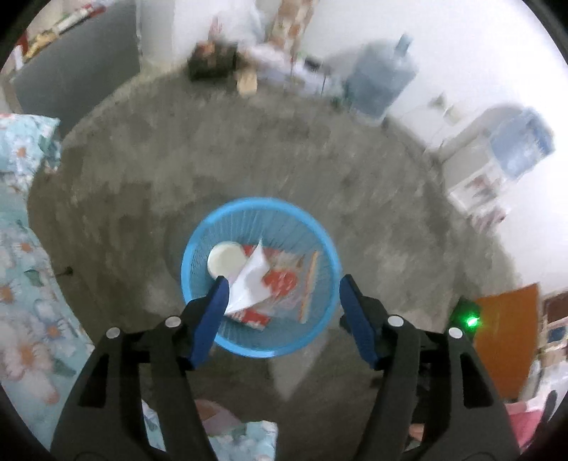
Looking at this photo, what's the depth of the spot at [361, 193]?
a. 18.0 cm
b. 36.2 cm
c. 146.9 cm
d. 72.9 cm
d
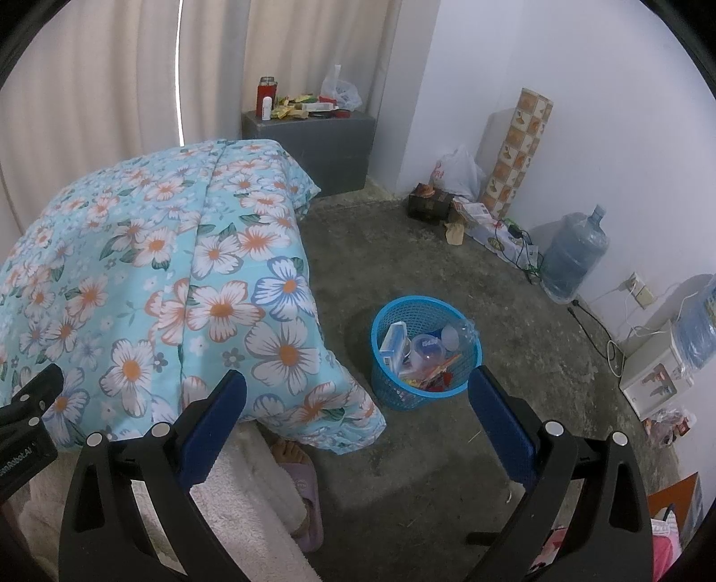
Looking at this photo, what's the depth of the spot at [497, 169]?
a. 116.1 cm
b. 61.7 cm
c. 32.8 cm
a
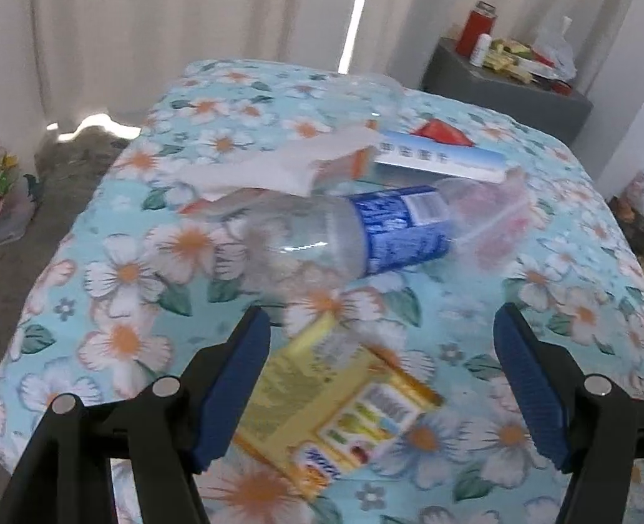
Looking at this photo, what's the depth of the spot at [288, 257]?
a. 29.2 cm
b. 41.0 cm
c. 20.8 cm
a
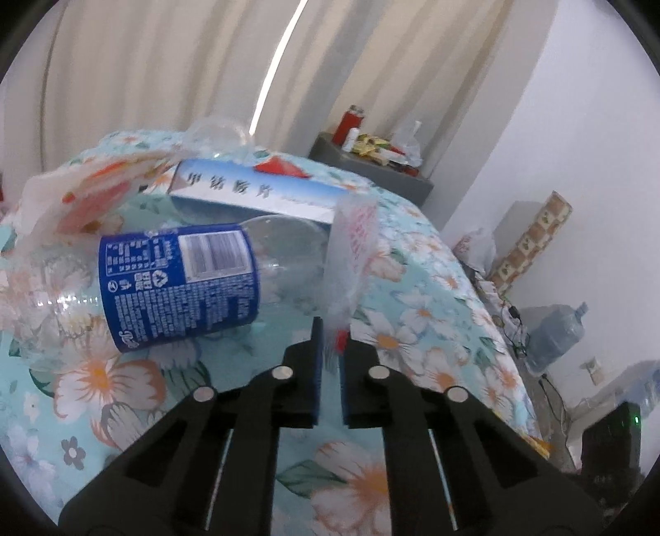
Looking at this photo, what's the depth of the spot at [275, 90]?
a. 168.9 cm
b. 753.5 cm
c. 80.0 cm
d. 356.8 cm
c
